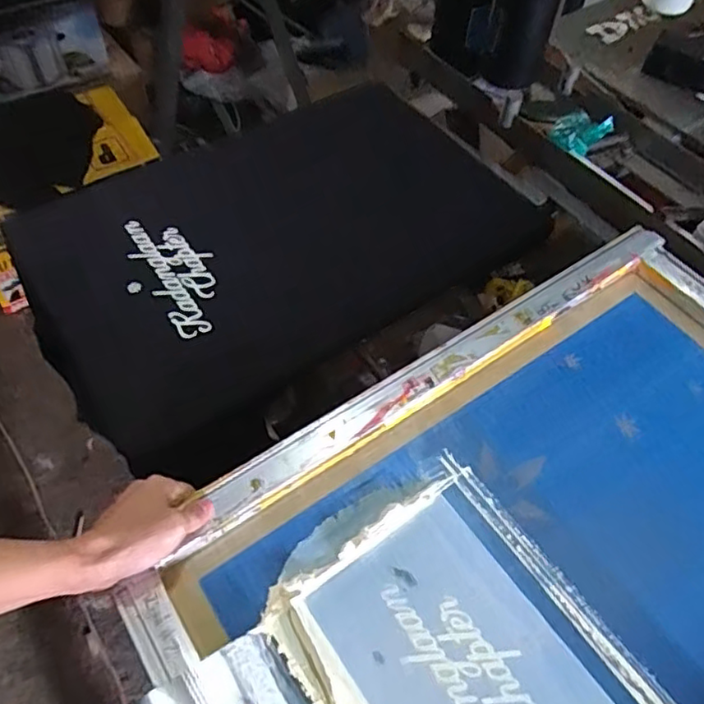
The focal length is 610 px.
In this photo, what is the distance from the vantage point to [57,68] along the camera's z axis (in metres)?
2.000

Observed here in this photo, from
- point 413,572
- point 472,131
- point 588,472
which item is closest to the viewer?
point 413,572

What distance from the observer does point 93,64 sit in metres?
2.055

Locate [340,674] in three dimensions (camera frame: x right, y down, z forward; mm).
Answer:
(-10, 268, 520)

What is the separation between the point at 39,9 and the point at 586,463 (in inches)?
78.67

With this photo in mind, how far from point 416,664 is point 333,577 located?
99 mm

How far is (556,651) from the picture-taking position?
543mm

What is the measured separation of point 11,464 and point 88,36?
4.480 ft

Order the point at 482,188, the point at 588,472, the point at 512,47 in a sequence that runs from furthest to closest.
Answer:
the point at 512,47 → the point at 482,188 → the point at 588,472

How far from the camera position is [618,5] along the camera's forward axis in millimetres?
1325

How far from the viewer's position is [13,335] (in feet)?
6.087

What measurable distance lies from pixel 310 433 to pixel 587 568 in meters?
0.294

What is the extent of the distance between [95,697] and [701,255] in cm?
140.3

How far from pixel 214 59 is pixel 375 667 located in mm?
2407

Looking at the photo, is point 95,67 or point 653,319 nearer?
point 653,319

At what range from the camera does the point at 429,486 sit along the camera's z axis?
0.622m

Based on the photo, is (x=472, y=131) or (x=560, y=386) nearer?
(x=560, y=386)

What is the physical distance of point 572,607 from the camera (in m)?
0.566

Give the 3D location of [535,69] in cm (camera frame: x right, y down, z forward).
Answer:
(32.0, -49.4, 105.2)

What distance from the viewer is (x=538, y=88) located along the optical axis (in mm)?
1073

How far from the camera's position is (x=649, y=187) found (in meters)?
1.028

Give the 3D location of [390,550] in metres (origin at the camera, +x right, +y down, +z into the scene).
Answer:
(0.036, 0.186, 0.583)

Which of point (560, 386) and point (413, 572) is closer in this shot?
point (413, 572)
